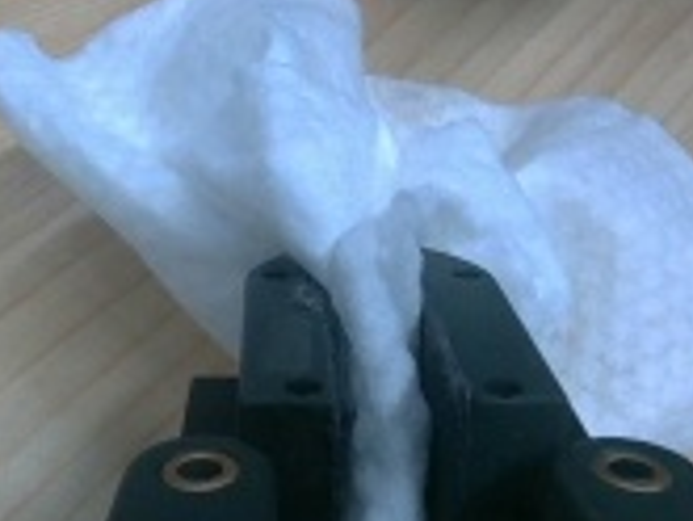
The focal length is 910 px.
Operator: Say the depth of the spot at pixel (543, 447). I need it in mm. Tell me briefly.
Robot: The depth of the spot at pixel (543, 447) is 76 millimetres.
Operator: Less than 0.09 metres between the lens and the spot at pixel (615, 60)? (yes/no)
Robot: No.
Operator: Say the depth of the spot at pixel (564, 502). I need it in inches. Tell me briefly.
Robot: The spot at pixel (564, 502) appears at a camera distance of 3 inches.
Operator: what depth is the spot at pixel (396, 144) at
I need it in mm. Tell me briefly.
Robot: The z-distance from the camera to the spot at pixel (396, 144) is 115 millimetres.
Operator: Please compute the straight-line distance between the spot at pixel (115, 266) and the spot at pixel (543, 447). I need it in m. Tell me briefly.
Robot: From the spot at pixel (115, 266) to the spot at pixel (543, 447) it is 0.08 metres.
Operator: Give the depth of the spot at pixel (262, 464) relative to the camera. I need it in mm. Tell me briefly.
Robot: The depth of the spot at pixel (262, 464) is 71 millimetres.
